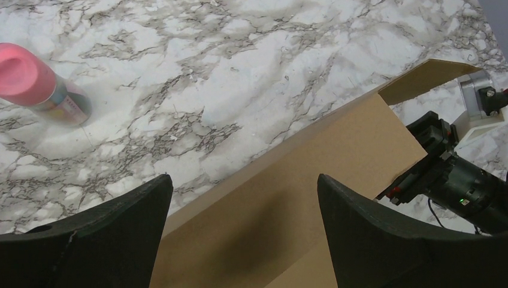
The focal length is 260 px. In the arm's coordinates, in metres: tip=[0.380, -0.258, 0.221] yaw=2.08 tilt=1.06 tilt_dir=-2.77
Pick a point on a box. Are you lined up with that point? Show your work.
Box: at (244, 240)
Going straight down, the gripper lands at: (235, 181)
Gap right in the picture ≈ 0.005 m
Gap up in the picture ≈ -0.037 m
Picture right, in the arm's axes = (cos(yaw), sin(yaw)) = (cos(2.08), sin(2.08)) = (-0.487, 0.873)
Picture up, in the arm's axes = (-sin(yaw), cos(yaw)) = (-0.873, -0.487)
Move = gap right × picture right + gap up × picture up = 0.005 × (-0.487, 0.873) + (-0.037) × (-0.873, -0.487) = (0.030, 0.022) m
Target = tip + move = (0.380, -0.258) + (0.030, 0.022) = (0.410, -0.236) m
Length of the move = √(0.030² + 0.022²) = 0.037 m
Lined up (within 0.02 m)? 0.037 ≥ 0.02, so no
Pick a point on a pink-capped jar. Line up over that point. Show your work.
Pink-capped jar: at (34, 88)
Going straight down, the gripper lands at: (235, 181)
Gap right in the picture ≈ -0.152 m
Gap up in the picture ≈ 0.074 m
Picture right, in the arm's axes = (cos(yaw), sin(yaw)) = (cos(2.08), sin(2.08)) = (-0.487, 0.873)
Picture up, in the arm's axes = (-sin(yaw), cos(yaw)) = (-0.873, -0.487)
Move = gap right × picture right + gap up × picture up = -0.152 × (-0.487, 0.873) + 0.074 × (-0.873, -0.487) = (0.009, -0.169) m
Target = tip + move = (0.380, -0.258) + (0.009, -0.169) = (0.389, -0.427) m
Length of the move = √(0.009² + (-0.169)²) = 0.169 m
Lined up before the move (within 0.02 m)? 0.169 ≥ 0.02, so no
